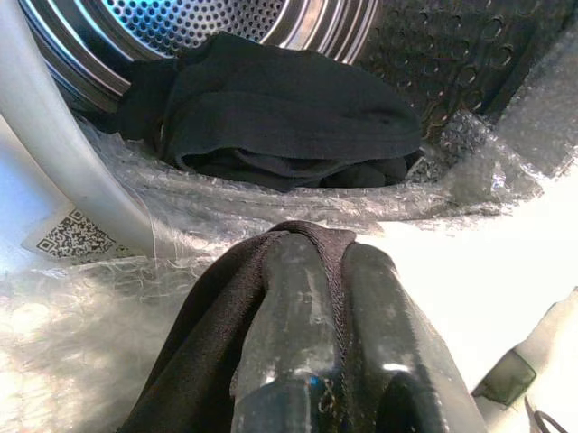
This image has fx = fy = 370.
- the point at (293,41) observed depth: 26.4 in
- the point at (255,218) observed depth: 7.2 in
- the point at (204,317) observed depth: 3.2 in
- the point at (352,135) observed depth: 10.2 in
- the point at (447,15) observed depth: 18.2 in
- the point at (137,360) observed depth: 6.0 in
